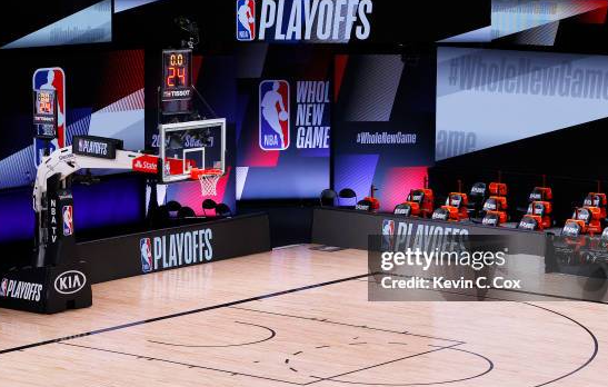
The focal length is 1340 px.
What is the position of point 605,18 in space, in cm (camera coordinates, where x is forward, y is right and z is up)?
(2726, 614, 357)

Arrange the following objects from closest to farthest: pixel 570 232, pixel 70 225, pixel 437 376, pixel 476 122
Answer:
pixel 437 376, pixel 70 225, pixel 570 232, pixel 476 122

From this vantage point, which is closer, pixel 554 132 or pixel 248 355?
pixel 248 355

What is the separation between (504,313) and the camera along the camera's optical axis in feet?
71.6

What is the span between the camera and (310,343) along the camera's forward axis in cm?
1956

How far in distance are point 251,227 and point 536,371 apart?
9.87 metres

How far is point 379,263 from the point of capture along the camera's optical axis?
2576 centimetres

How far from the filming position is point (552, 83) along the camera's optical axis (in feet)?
94.0

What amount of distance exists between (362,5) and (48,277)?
10.2m

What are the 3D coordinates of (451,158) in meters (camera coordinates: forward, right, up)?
(30.74, 3.40, 0.81)

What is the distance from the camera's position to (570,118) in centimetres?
2837

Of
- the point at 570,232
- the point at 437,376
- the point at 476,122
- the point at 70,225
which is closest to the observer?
the point at 437,376

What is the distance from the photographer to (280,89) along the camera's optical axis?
100 ft

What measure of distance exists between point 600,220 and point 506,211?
10.4 ft

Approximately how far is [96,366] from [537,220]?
1176 centimetres

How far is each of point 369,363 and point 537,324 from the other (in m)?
3.77

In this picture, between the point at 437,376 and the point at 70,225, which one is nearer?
the point at 437,376

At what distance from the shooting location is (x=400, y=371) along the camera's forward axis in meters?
17.9

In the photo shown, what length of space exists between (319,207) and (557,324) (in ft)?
26.9

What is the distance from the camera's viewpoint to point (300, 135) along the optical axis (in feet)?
100

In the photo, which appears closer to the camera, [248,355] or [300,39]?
[248,355]

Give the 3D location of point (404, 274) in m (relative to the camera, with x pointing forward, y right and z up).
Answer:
(25.02, 1.87, -1.51)

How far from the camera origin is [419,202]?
29.4 m
